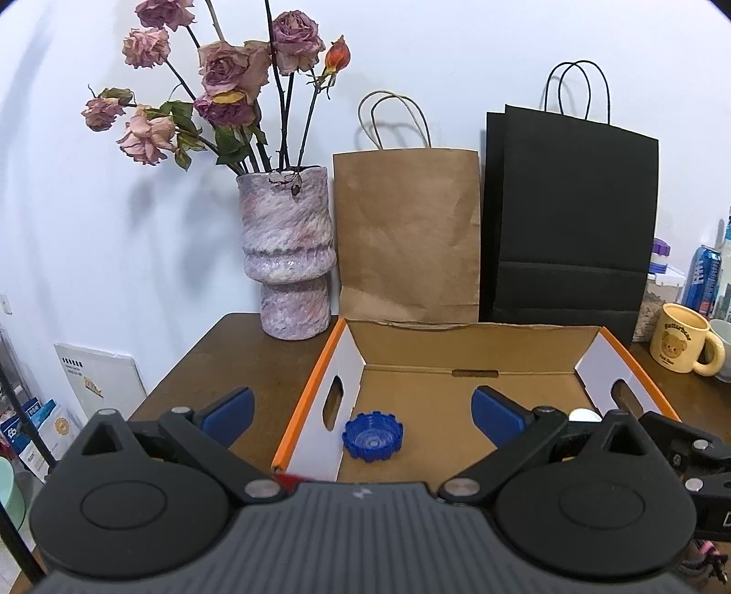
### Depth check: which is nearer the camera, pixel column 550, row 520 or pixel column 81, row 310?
Pixel column 550, row 520

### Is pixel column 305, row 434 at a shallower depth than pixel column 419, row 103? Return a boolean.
True

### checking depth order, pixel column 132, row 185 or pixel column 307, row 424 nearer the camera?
Pixel column 307, row 424

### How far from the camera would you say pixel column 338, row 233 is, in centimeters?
49.6 cm

